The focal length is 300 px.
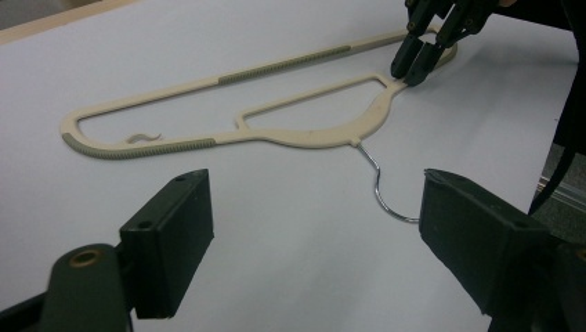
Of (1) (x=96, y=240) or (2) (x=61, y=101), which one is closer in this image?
(1) (x=96, y=240)

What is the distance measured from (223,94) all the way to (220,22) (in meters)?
0.147

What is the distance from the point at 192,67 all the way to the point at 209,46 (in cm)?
4.4

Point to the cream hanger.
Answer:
(239,134)

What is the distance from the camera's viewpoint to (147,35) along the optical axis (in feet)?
1.131

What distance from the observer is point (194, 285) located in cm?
16.5

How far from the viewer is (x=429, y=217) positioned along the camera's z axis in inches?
3.78

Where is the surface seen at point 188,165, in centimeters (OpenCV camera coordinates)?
(-7.6, 0.0, 22.0)

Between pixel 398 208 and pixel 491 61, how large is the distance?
23.9cm

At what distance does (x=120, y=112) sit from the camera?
10.11 inches

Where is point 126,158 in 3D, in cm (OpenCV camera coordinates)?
(-12.4, -0.5, 22.3)

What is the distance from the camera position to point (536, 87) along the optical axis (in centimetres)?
29.6

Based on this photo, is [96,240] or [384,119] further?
[384,119]

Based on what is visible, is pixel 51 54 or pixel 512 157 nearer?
pixel 512 157

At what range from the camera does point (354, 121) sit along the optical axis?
257 mm

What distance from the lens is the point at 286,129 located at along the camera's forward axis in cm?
24.7

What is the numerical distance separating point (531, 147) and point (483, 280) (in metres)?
0.232

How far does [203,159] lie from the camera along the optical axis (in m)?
0.225
